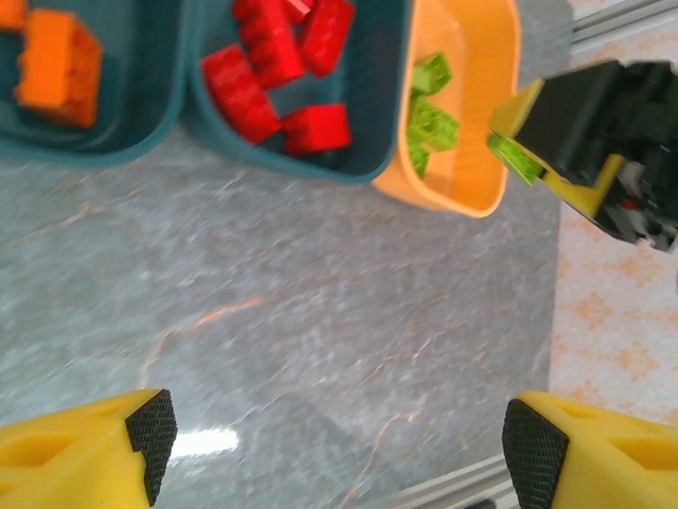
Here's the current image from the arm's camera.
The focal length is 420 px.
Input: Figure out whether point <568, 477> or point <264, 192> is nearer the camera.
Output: Point <568, 477>.
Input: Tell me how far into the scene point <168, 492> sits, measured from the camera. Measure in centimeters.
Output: About 28.2 cm.
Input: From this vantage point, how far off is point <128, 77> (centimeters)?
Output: About 25.2 cm.
